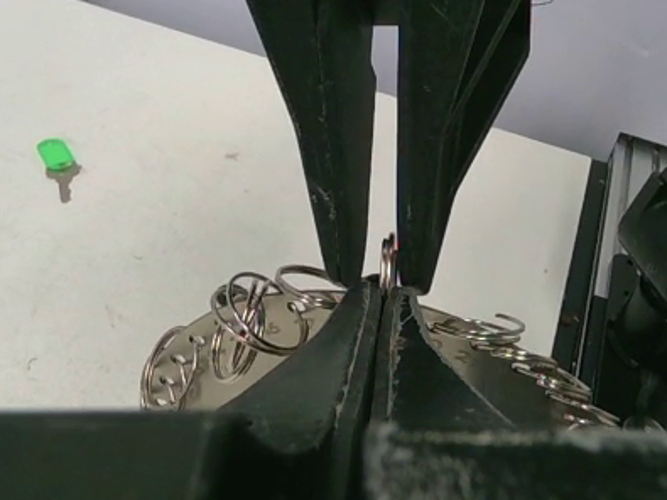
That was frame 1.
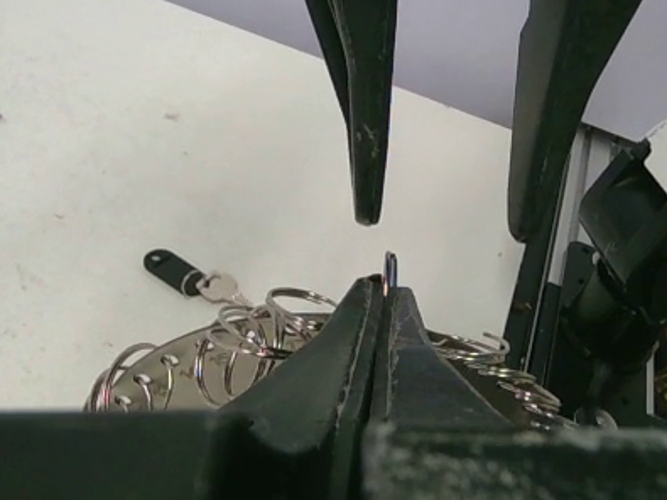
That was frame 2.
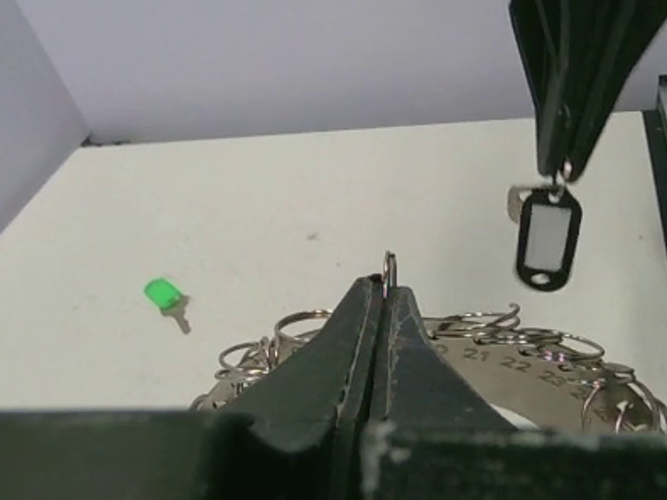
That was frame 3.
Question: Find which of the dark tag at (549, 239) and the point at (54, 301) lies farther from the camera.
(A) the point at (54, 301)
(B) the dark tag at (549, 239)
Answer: A

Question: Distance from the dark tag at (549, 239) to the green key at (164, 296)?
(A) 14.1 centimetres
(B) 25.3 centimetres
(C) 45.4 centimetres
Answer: C

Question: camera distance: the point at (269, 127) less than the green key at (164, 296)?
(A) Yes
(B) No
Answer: B

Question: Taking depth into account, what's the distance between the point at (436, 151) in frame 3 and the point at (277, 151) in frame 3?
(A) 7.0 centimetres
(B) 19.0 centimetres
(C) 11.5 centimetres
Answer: B

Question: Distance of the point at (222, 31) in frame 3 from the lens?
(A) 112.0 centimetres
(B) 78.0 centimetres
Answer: B

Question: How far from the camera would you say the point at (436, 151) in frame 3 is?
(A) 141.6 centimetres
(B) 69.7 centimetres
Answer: B

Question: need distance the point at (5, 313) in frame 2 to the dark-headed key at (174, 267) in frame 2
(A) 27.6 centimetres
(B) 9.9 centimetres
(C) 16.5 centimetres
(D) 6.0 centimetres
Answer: B

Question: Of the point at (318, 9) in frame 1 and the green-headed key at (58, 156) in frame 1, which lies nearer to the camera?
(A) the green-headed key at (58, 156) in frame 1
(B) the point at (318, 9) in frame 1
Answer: B

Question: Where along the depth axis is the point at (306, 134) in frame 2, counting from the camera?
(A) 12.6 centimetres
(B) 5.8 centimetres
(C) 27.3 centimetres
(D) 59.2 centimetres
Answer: D

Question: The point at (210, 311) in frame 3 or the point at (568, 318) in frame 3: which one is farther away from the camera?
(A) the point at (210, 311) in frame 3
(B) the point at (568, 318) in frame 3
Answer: A

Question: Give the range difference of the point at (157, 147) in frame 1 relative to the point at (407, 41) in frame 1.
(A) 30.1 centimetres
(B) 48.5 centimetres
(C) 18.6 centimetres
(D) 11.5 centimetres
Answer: B

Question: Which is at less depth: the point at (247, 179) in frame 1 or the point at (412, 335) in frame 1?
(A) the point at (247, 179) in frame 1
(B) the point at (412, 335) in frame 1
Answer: B

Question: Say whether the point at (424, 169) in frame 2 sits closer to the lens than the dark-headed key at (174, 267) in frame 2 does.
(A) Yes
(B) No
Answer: B

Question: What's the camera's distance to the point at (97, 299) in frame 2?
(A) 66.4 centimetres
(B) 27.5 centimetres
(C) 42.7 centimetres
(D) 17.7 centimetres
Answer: C

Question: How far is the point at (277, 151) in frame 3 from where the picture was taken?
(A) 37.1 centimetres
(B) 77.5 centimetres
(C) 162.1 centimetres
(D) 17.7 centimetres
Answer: B

